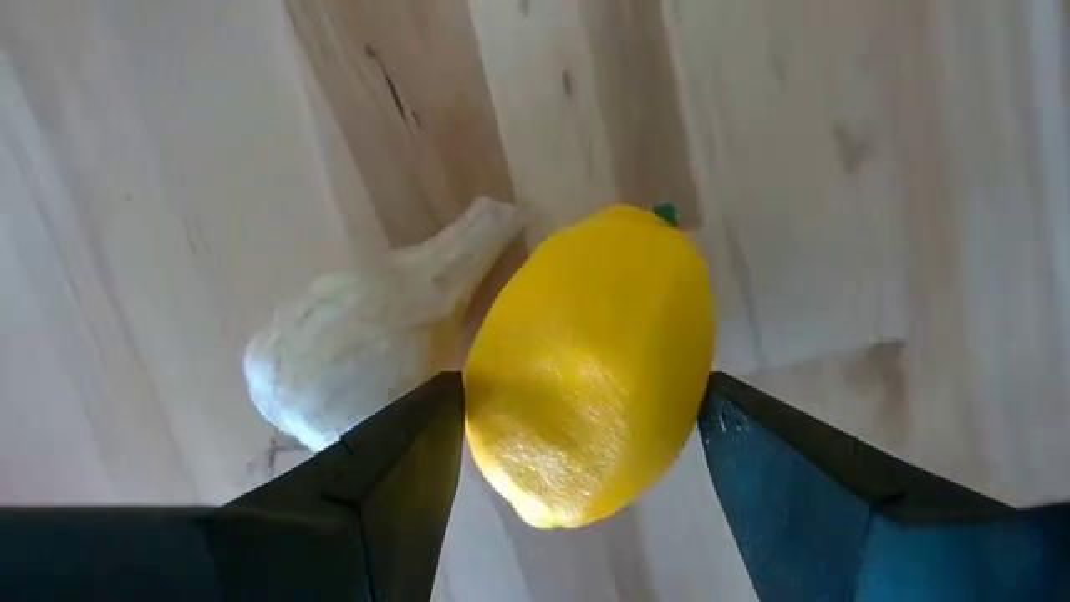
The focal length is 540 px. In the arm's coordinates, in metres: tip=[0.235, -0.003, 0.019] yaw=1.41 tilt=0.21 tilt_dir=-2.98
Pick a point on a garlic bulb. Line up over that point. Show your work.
Garlic bulb: pixel (358, 341)
Spot straight below the gripper: (588, 400)
Gap right in the image: about -0.046 m
Gap up in the image: about 0.012 m
Image right, in the arm's axes = (cos(yaw), sin(yaw)) = (cos(1.41), sin(1.41)) = (0.160, 0.987)
Image up, in the arm's axes = (-sin(yaw), cos(yaw)) = (-0.987, 0.160)
Move = gap right * image right + gap up * image up = -0.046 * (0.160, 0.987) + 0.012 * (-0.987, 0.160) = (-0.019, -0.043) m
Goal = tip + move = (0.235, -0.003) + (-0.019, -0.043) = (0.216, -0.046) m
Length of the move = sqrt((-0.019)^2 + (-0.043)^2) = 0.047 m
Lined up before the move (within 0.02 m)? 0.047 >= 0.02, so no
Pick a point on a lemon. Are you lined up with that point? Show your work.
Lemon: pixel (592, 348)
Spot straight below the gripper: (588, 400)
Gap right in the image: about 0.000 m
Gap up in the image: about 0.014 m
Image right, in the arm's axes = (cos(yaw), sin(yaw)) = (cos(1.41), sin(1.41)) = (0.160, 0.987)
Image up, in the arm's axes = (-sin(yaw), cos(yaw)) = (-0.987, 0.160)
Move = gap right * image right + gap up * image up = 0.000 * (0.160, 0.987) + 0.014 * (-0.987, 0.160) = (-0.014, 0.002) m
Goal = tip + move = (0.235, -0.003) + (-0.014, 0.002) = (0.221, -0.001) m
Length of the move = sqrt((-0.014)^2 + 0.002^2) = 0.014 m
Lined up (within 0.02 m)? 0.014 < 0.02, so yes
